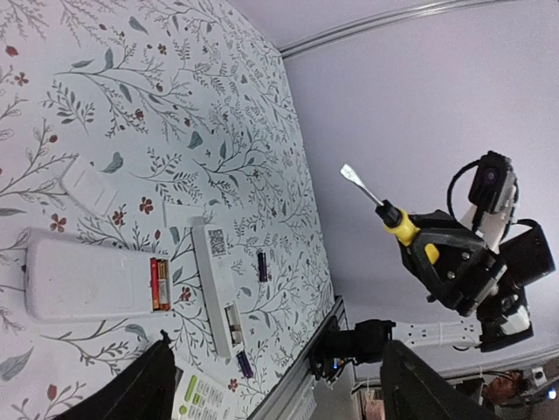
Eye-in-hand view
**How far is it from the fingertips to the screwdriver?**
13.9 cm

